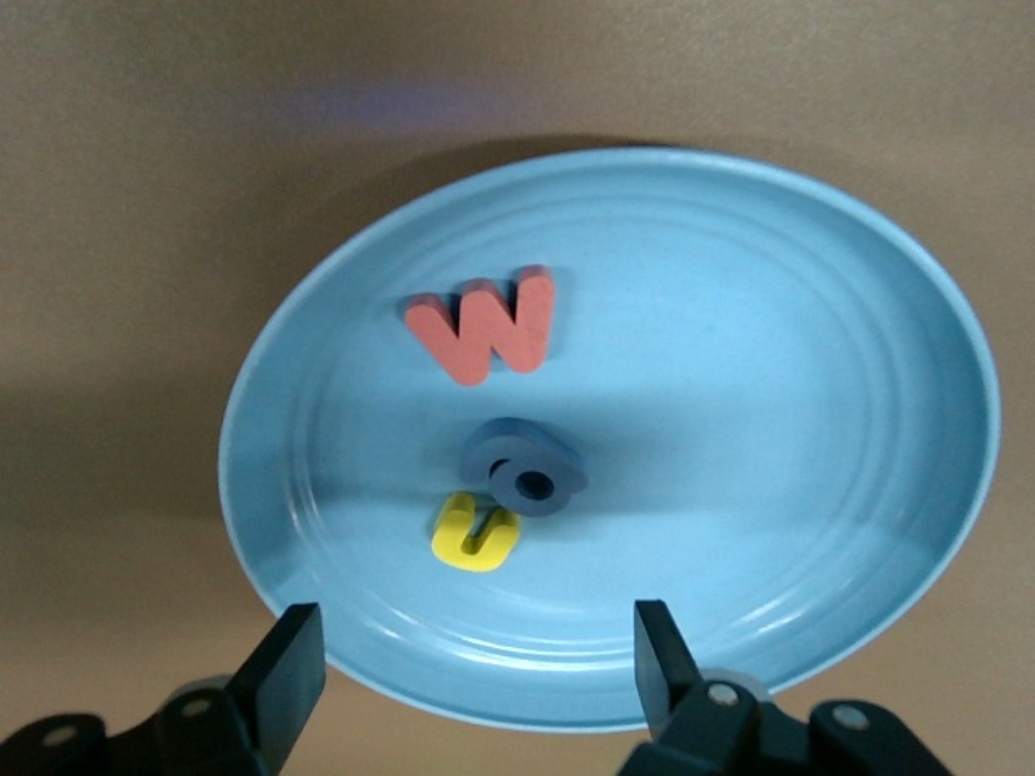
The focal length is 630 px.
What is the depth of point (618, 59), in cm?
12.7
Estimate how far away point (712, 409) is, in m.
0.172
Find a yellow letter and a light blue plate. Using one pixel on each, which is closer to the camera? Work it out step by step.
Yellow letter: pixel (469, 556), depth ≈ 18.8 cm
Light blue plate: pixel (811, 325), depth ≈ 15.7 cm
Comparison: 15.7 < 18.8
Closer to the camera: light blue plate
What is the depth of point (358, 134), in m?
0.134
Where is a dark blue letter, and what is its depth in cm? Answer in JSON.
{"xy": [519, 469], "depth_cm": 17.2}
